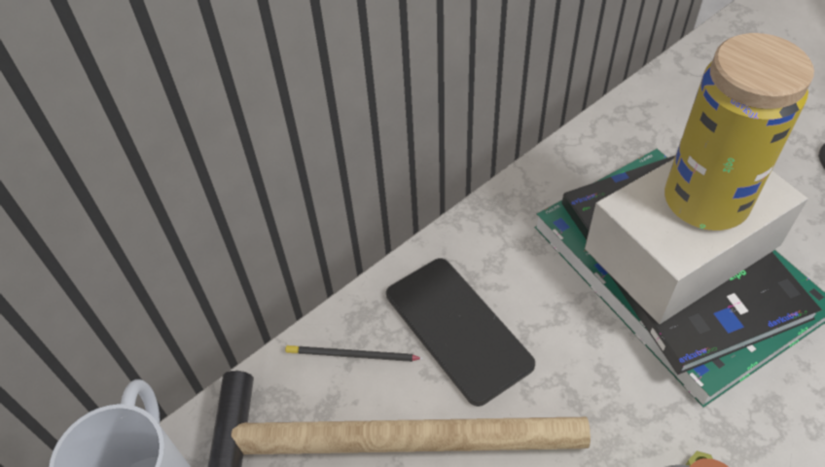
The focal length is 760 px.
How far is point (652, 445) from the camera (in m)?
0.616
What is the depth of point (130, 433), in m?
0.582
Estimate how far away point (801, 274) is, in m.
0.683
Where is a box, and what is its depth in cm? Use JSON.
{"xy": [680, 249], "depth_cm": 60.4}
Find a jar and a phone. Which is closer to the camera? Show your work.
Jar: pixel (736, 129), depth ≈ 52.3 cm
Phone: pixel (460, 331), depth ≈ 67.7 cm
Compare the depths: 52.3 < 67.7
Closer: jar
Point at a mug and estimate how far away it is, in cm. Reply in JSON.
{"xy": [119, 436], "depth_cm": 58.0}
